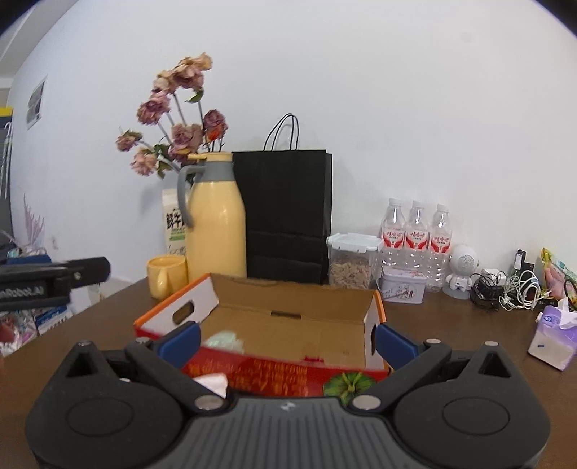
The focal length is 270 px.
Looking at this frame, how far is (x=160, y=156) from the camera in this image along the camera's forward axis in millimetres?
650

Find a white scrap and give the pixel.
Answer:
(213, 383)

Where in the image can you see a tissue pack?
(554,333)

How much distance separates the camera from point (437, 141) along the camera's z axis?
56.8cm

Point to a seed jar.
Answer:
(351, 261)

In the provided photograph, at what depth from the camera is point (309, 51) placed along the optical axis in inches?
23.00

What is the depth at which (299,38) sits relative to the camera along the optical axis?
0.577 m

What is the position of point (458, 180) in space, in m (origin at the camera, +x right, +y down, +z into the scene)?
(0.442, -0.208, 0.579)

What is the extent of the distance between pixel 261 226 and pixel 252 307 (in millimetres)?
224

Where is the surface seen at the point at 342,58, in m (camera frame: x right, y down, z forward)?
(0.145, -0.550, 0.569)

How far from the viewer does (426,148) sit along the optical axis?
58.3 cm

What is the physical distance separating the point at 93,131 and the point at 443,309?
4.872ft

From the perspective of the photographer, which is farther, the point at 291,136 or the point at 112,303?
the point at 291,136

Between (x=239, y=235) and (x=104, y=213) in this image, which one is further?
(x=104, y=213)

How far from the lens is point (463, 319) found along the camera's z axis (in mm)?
487

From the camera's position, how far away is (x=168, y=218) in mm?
641

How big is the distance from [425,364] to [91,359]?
0.108 metres

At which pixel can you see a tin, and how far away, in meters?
(402, 286), 0.567 meters

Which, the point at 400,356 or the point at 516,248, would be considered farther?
the point at 516,248

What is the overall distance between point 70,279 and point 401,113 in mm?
734

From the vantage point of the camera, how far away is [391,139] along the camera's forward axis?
0.605m
